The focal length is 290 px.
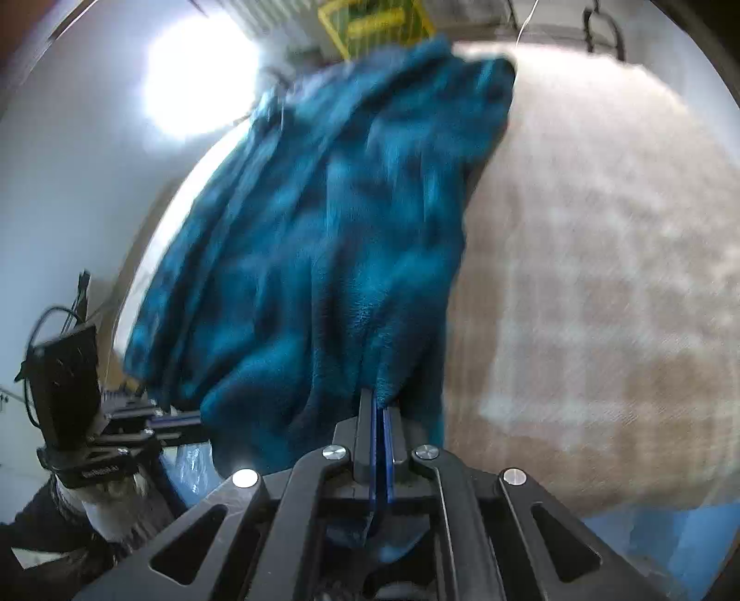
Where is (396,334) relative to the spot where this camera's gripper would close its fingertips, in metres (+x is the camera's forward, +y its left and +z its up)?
(-0.004, -0.009, 0.030)

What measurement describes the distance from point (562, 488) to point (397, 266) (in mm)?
149

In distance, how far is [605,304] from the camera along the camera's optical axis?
125 millimetres

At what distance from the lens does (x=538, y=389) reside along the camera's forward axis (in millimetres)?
128

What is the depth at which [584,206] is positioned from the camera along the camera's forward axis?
0.148 meters

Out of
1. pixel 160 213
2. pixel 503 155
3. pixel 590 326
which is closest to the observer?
pixel 590 326

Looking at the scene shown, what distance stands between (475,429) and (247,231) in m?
0.262

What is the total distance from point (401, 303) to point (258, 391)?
0.103m

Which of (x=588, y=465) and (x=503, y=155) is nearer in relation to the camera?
(x=588, y=465)

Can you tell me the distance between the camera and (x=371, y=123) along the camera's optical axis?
23.6 centimetres

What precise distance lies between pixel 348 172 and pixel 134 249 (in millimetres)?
2518

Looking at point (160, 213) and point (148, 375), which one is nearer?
point (148, 375)

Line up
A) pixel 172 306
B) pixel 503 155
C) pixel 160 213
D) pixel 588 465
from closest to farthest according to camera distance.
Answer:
pixel 588 465
pixel 503 155
pixel 172 306
pixel 160 213

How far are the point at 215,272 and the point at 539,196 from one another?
0.292 metres

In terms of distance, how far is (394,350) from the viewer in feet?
0.403

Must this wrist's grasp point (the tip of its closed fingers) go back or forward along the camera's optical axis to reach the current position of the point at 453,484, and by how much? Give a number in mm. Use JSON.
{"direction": "back", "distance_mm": 67}

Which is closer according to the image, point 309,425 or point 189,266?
point 309,425

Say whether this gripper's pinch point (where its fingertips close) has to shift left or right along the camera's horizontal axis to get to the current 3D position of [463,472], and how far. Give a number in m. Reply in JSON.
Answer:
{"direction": "right", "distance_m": 0.024}

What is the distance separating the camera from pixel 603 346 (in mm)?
119

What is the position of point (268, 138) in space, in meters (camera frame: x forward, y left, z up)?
(0.328, 0.150, 0.262)

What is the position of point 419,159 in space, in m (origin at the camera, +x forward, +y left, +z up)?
(0.178, -0.033, 0.115)

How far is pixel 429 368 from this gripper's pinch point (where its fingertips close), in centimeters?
2.9

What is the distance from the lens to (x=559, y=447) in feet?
0.368

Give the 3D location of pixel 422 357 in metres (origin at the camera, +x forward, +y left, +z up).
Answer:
(0.130, -0.023, -0.017)

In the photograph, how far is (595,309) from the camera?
0.418ft

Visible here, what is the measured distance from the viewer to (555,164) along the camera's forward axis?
16.7 centimetres

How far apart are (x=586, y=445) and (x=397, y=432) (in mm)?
107
